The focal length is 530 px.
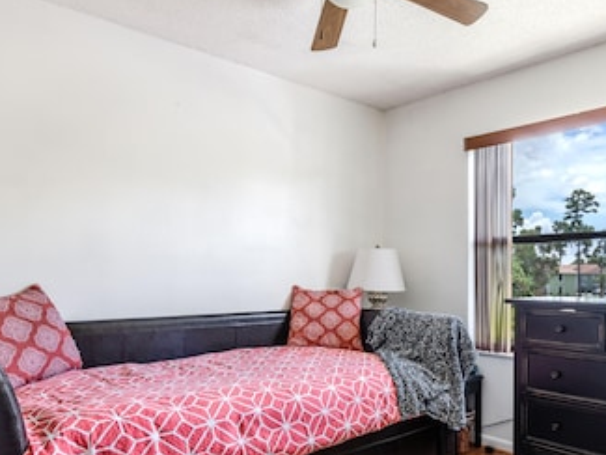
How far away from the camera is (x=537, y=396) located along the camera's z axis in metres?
2.39

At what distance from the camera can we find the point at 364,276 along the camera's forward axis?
3854 mm

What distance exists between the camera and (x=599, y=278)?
3022 millimetres

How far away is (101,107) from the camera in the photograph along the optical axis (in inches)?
121

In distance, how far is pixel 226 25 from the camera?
120 inches

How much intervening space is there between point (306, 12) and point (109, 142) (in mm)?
1270

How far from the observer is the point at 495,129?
3.56m

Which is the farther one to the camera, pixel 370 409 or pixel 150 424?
pixel 370 409

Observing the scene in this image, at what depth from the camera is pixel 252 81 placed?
3.70 metres

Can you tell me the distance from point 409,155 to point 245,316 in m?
1.82

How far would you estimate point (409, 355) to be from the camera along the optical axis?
3.00 m

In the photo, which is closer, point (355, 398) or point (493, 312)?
point (355, 398)

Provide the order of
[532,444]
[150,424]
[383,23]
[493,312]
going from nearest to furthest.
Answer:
[150,424] → [532,444] → [383,23] → [493,312]

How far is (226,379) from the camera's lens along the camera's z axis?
2333mm

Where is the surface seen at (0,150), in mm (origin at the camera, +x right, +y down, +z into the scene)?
(-1426, -349, 2759)

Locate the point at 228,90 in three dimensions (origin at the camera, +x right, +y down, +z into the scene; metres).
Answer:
(-0.45, -0.85, 3.58)

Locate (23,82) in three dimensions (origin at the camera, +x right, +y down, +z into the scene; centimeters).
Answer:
(-135, -68, 285)

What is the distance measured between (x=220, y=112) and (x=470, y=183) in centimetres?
176

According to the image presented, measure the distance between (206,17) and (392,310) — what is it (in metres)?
1.95

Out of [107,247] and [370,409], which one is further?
[107,247]

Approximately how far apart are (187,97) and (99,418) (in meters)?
2.15

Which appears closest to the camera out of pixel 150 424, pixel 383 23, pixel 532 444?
pixel 150 424

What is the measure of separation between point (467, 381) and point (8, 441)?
2.55 metres
